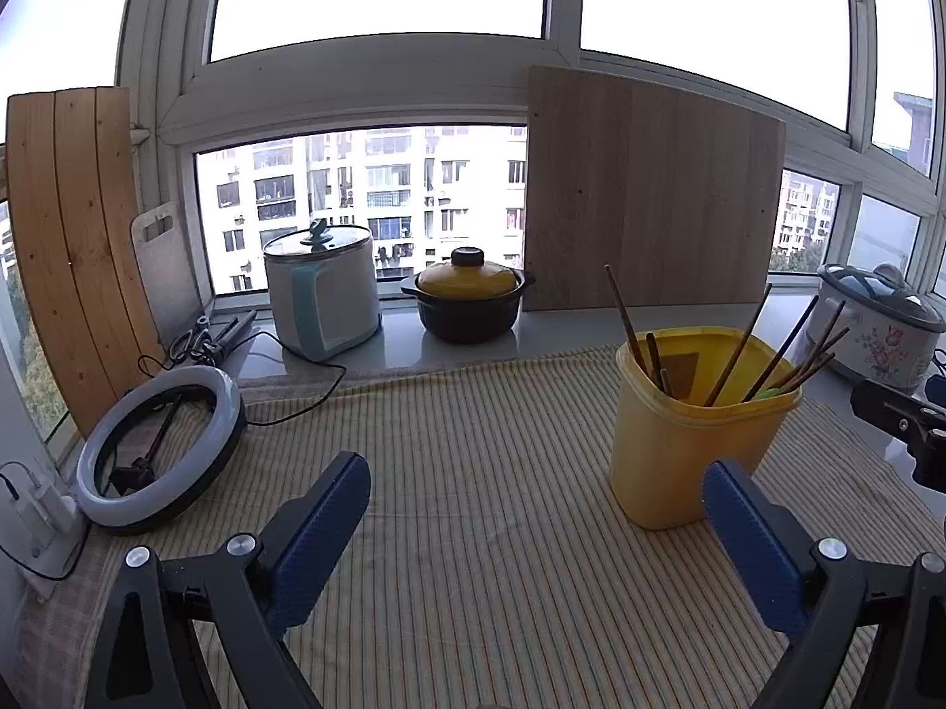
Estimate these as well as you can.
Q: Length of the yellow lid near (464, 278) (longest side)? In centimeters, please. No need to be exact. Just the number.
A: 14
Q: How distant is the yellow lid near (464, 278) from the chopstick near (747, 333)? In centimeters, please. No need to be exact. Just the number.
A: 38
